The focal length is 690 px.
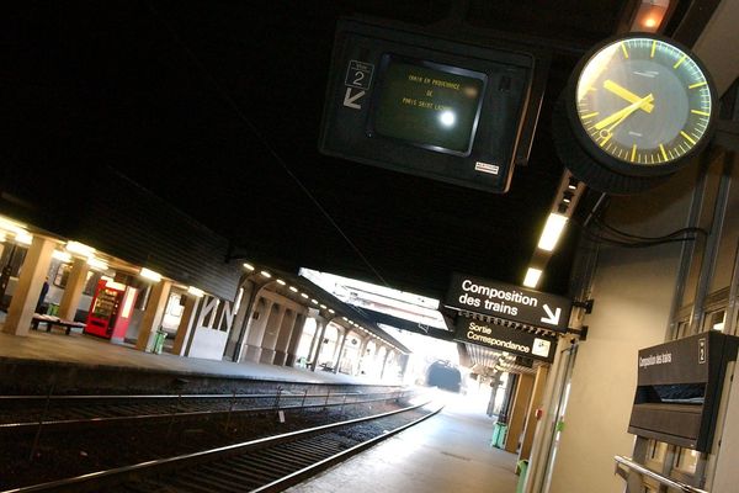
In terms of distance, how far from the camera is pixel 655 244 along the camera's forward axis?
6.05 metres

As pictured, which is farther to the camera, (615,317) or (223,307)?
(223,307)

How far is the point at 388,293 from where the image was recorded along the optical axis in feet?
101

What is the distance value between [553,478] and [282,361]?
3136 cm

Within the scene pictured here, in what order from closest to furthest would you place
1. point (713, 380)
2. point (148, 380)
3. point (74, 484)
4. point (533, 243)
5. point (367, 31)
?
point (713, 380)
point (367, 31)
point (74, 484)
point (533, 243)
point (148, 380)

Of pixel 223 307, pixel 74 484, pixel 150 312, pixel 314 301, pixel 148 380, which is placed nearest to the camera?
pixel 74 484

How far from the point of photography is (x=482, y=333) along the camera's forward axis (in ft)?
36.9

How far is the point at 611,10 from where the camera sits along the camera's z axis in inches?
196

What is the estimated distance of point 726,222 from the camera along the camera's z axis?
4.69 meters

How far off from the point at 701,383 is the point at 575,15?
3.11 meters

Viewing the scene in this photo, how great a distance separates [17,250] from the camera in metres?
24.6

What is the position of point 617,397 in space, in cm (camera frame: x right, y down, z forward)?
(237, 144, 658)

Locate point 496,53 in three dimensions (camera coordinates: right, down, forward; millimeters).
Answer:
(669, -1012, 3615)

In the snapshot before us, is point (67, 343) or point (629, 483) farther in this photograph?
point (67, 343)

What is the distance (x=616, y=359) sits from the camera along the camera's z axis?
6781 mm

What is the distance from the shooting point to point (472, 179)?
11.7 ft

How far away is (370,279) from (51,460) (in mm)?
12847

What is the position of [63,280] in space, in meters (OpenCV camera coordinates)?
(-11.69, 1.29, 26.30)

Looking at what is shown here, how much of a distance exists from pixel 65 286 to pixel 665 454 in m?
24.2

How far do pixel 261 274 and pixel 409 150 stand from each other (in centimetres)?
2330

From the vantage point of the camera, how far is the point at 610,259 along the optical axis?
7.45 m

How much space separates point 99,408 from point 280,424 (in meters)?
5.45

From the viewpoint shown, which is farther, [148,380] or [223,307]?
[223,307]
